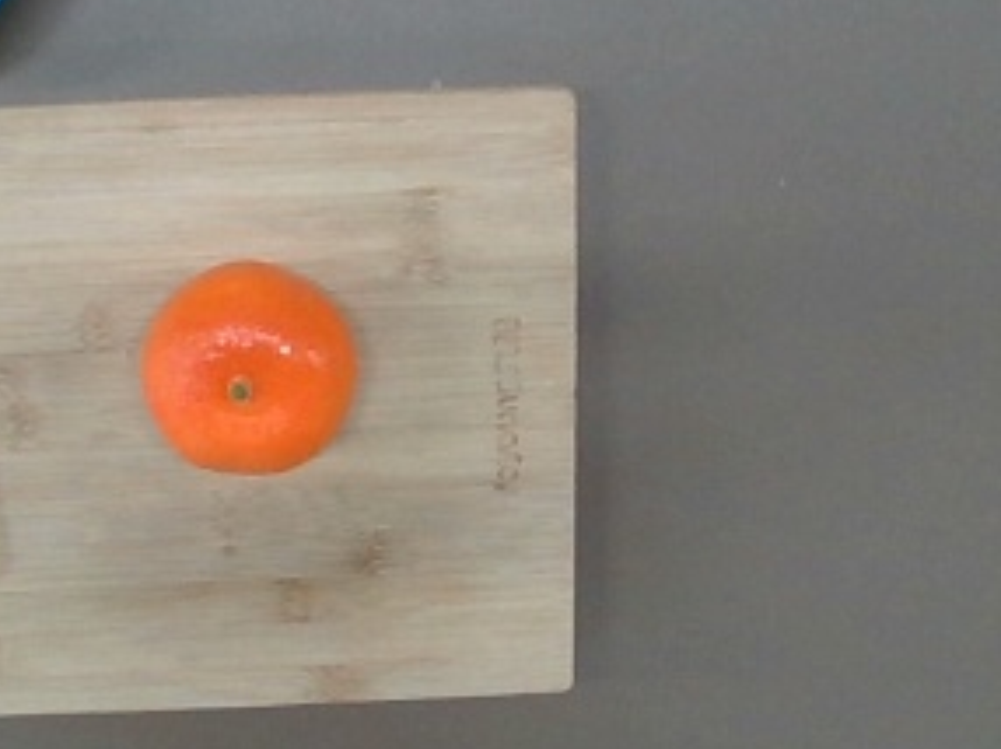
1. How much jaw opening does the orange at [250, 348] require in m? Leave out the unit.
0.073
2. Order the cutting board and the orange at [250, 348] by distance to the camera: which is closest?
orange
